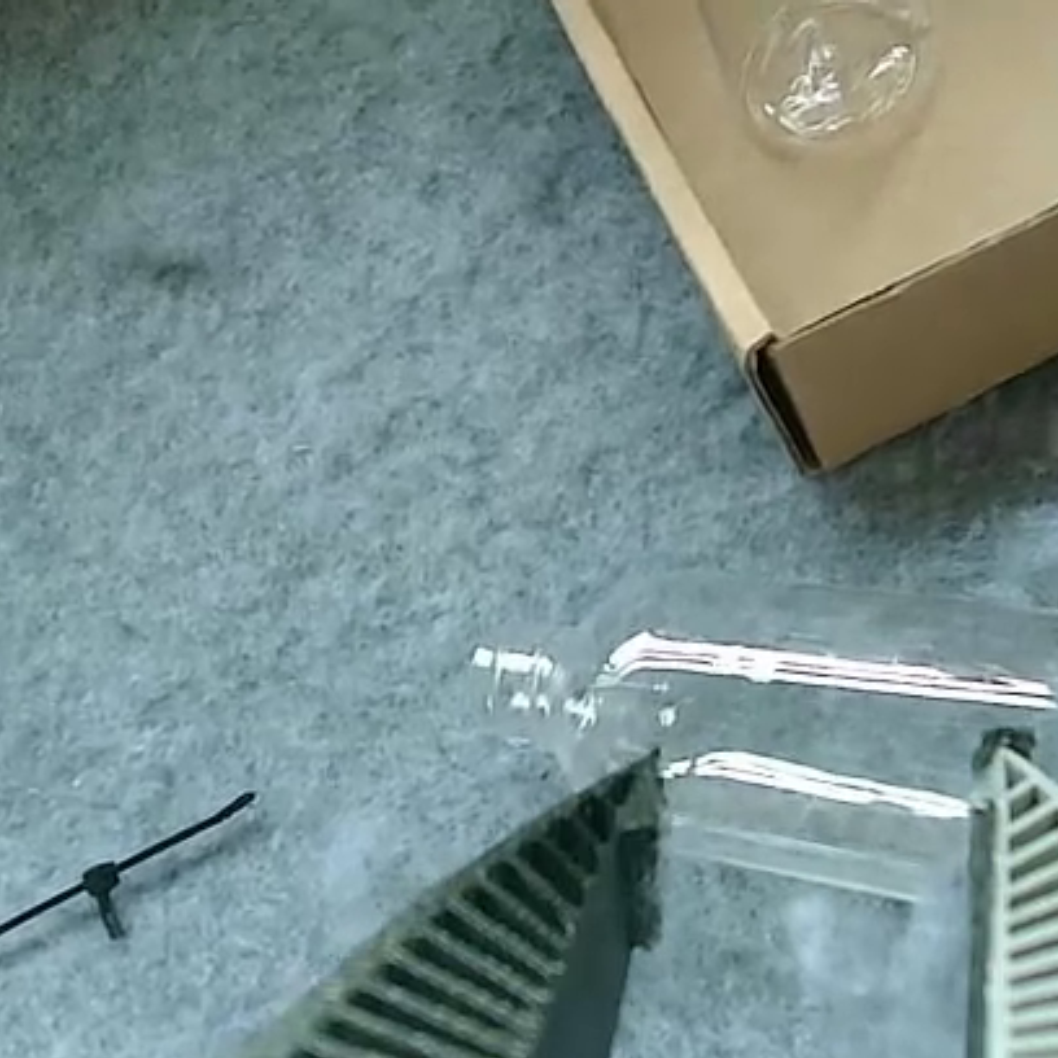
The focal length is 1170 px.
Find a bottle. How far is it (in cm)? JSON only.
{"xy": [815, 719], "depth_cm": 18.7}
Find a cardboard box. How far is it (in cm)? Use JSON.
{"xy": [955, 260], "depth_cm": 15.5}
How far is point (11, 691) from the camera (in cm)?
24.2
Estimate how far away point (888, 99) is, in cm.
21.7
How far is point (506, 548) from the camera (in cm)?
21.5
